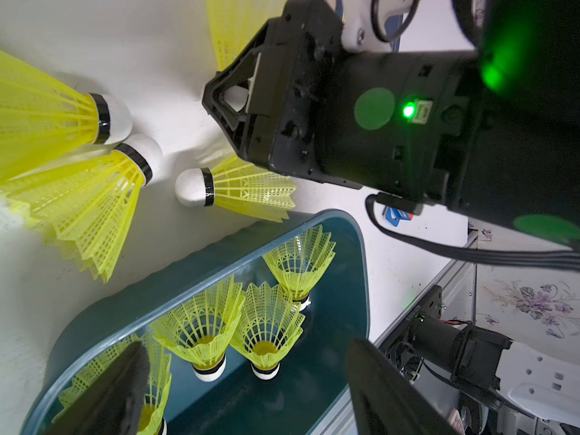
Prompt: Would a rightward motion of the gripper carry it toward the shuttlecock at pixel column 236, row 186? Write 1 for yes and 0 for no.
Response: 0

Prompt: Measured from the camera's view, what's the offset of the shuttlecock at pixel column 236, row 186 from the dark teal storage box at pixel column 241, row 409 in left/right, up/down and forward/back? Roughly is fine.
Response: left 0 cm; up 18 cm; back 5 cm

